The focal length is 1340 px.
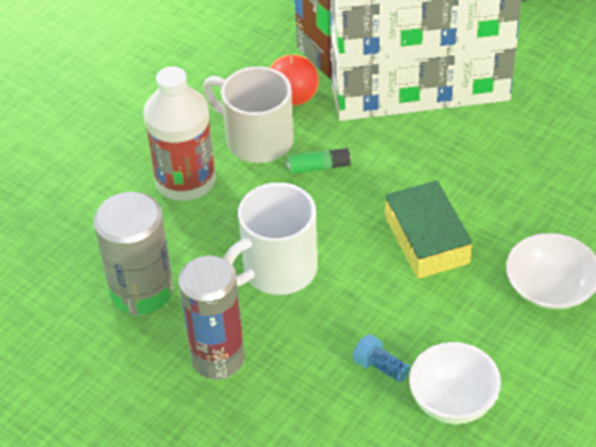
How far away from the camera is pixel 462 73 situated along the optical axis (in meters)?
1.533

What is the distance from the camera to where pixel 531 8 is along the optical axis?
1.685 m

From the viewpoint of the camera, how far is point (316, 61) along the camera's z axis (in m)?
1.618

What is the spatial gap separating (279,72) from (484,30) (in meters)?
0.235

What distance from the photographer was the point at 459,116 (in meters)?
1.561

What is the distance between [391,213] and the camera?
4.701ft

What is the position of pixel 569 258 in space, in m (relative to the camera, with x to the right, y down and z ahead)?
(0.285, 0.037, 1.400)

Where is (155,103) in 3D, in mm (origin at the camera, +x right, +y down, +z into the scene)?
(-149, -125, 1410)

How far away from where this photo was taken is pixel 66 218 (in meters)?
1.479

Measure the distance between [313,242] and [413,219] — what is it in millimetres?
114

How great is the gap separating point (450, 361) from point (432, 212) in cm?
17.7

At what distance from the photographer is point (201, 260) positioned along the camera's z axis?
4.129 ft

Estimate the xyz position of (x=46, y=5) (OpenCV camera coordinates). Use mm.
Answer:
(-319, -278, 1718)

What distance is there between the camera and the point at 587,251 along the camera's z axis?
1.385 meters

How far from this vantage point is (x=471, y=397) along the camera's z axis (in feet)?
4.272
